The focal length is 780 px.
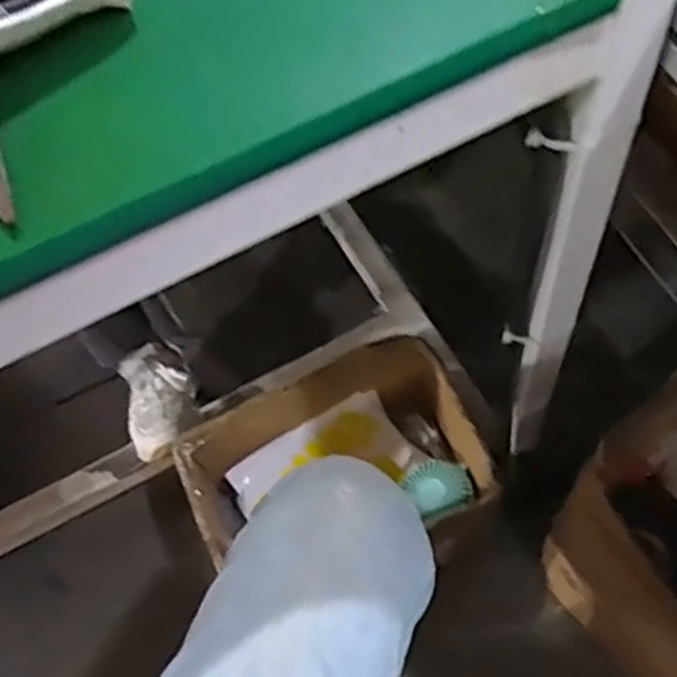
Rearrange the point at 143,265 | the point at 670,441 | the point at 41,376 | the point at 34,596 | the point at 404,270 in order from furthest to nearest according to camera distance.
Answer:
the point at 404,270 → the point at 41,376 → the point at 34,596 → the point at 670,441 → the point at 143,265

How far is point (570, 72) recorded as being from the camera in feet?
1.346

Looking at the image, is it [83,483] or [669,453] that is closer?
[669,453]

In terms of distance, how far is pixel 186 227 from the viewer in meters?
0.365

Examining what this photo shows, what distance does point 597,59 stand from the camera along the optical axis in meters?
0.411

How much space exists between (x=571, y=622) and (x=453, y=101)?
0.810 m

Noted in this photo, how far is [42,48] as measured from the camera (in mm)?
379

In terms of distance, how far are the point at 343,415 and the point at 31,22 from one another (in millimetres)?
739

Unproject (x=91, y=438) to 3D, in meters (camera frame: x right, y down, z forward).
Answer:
(-0.395, 0.168, 1.298)

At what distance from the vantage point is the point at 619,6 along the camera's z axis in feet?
1.266

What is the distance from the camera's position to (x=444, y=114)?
1.278 ft

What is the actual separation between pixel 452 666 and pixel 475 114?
0.789m

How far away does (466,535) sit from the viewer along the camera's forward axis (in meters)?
1.013

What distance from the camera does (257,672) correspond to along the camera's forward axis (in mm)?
428

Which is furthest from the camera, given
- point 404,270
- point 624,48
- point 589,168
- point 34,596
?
point 404,270

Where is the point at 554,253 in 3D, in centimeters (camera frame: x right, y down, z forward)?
(15.9, -6.1, 57.1)

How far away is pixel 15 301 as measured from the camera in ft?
1.155

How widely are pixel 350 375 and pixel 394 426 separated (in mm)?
114

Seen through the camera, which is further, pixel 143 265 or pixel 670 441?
pixel 670 441

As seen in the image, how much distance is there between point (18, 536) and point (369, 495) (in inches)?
29.12

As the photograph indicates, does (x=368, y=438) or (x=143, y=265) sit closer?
(x=143, y=265)

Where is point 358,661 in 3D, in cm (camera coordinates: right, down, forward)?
(1.2, 19.1, 44.5)

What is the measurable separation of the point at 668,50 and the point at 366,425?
2.308ft
